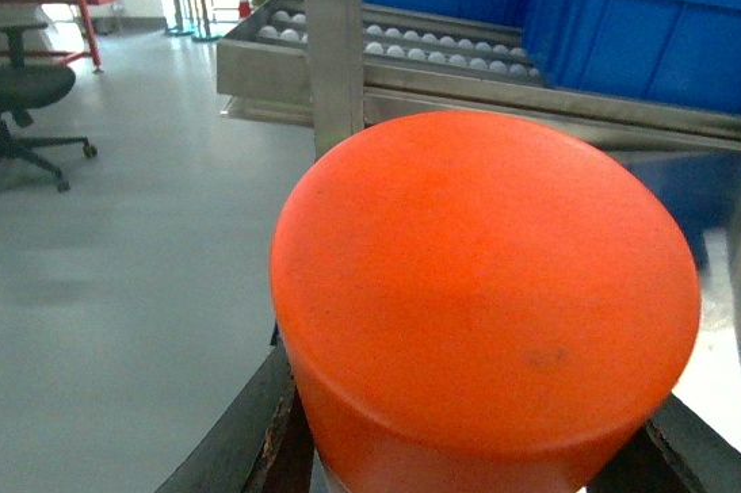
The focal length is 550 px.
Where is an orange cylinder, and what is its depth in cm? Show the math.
Pixel: (480, 320)
Edges: (278, 323), (698, 323)
Apparent size = 698 − 278 = 420 px
Physical size ≈ 4.9 cm
Depth = focal length × physical size ÷ apparent size = 550 × 4.9 ÷ 420 = 6.4 cm
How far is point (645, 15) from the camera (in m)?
0.738
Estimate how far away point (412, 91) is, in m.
0.746
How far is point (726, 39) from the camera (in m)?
0.749
